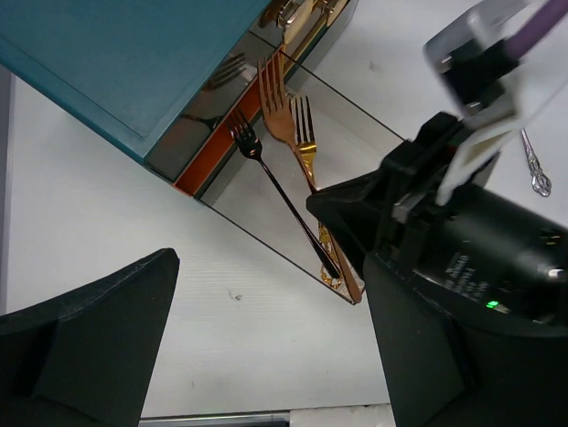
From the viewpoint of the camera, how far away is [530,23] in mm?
115

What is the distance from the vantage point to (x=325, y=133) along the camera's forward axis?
475 millimetres

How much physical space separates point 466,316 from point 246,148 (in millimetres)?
330

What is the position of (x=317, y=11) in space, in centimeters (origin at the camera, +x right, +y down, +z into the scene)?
(3.3, -19.5, 34.4)

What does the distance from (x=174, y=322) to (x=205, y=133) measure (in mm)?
257

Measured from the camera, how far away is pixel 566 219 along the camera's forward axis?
47.2cm

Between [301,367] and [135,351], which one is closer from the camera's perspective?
[135,351]

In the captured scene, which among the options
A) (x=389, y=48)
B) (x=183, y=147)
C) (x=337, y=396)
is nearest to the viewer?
(x=183, y=147)

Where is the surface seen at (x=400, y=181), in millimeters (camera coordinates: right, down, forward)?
(52, -14, 161)

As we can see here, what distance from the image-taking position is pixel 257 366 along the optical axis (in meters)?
0.436

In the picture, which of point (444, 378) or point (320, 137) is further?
point (320, 137)

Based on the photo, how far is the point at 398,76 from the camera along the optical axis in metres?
0.488

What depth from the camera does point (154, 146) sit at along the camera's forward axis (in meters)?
0.227

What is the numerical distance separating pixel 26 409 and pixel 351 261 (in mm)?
200

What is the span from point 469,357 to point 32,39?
29.7cm

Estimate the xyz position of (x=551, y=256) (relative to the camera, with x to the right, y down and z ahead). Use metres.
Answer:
(0.114, 0.018, 0.150)

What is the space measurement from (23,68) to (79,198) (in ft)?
0.849

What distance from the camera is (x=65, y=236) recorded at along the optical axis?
0.449 meters

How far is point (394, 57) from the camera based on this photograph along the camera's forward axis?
1.613 feet

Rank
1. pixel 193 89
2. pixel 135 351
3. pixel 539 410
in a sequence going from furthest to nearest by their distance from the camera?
pixel 193 89 → pixel 135 351 → pixel 539 410

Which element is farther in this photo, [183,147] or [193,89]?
[183,147]

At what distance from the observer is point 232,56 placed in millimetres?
251

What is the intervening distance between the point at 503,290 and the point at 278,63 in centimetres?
28.0
